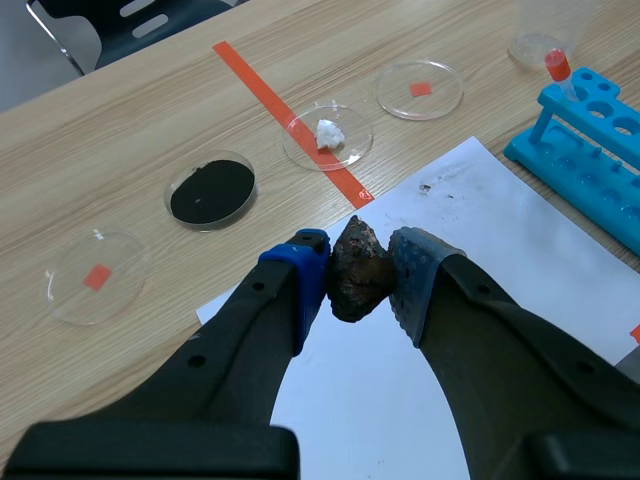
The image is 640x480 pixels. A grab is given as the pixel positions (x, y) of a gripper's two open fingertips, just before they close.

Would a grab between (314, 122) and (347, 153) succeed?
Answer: Yes

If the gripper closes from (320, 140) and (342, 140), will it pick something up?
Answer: No

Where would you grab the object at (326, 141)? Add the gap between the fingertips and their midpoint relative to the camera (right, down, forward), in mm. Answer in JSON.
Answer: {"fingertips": [[306, 140], [354, 134]], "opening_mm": 49, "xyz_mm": [7, -109, 393]}

